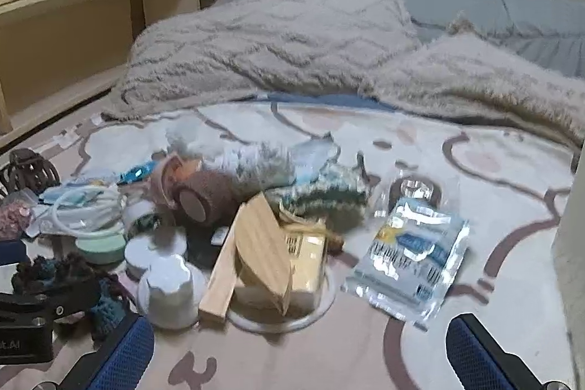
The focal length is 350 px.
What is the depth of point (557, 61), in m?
0.594
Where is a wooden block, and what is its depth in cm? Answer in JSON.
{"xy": [262, 250], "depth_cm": 21.5}
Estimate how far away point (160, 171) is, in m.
0.235
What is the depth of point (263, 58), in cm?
59.3
